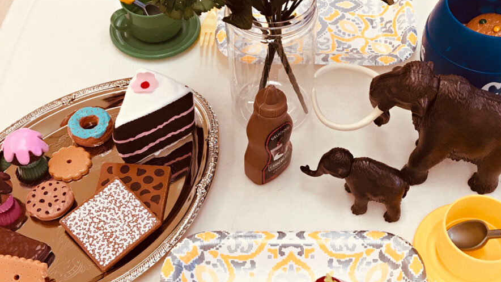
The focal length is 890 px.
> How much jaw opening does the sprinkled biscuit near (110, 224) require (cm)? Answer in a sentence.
To fit around the sprinkled biscuit near (110, 224), the fingers should spread 6.7 cm.
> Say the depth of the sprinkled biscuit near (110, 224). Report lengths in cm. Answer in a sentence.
The sprinkled biscuit near (110, 224) has a depth from the camera of 75.8 cm.
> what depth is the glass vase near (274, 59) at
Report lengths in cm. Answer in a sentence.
The camera is separated from the glass vase near (274, 59) by 81.3 cm.
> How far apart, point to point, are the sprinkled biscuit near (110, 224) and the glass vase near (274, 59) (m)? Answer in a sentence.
The 3D distance between the sprinkled biscuit near (110, 224) and the glass vase near (274, 59) comes to 0.210 m.
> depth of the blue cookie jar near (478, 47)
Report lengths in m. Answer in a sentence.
The estimated depth of the blue cookie jar near (478, 47) from the camera is 0.757 m.
